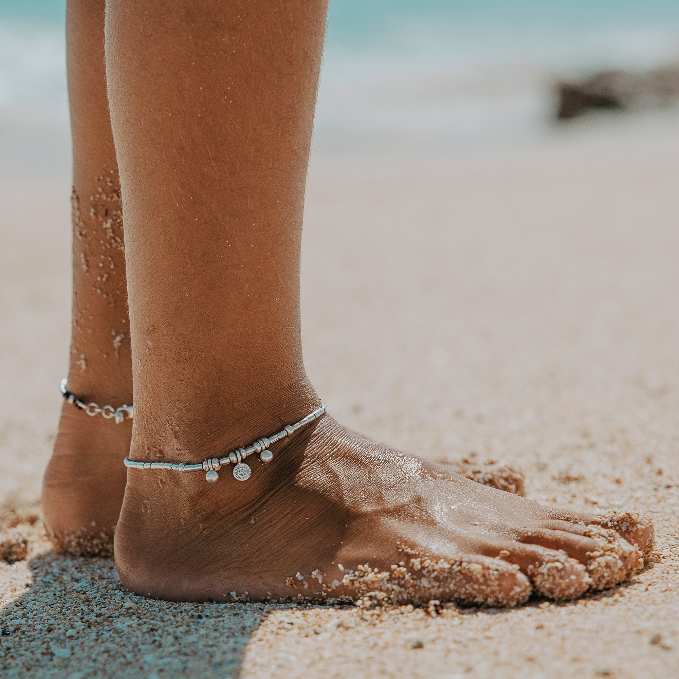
Depth ordering question: the anklet chain at pixel column 233, row 456 in front of the point at column 78, row 432 relative to the camera? Return a boolean.

True

Could you tell me how far apart the anklet chain at pixel column 233, row 456 and the point at column 152, row 143 really are?

Approximately 13.5 cm.

Tell me if the point at column 152, row 143 is farther away than the point at column 552, row 494. Return a boolean.

False

Checking: how far is the point at column 153, row 484 from my camera right now?

The point at column 153, row 484 sits about 47.2 cm away.

How far from the point at column 552, row 494 is the point at column 153, row 484?

They're about 20.8 cm apart.

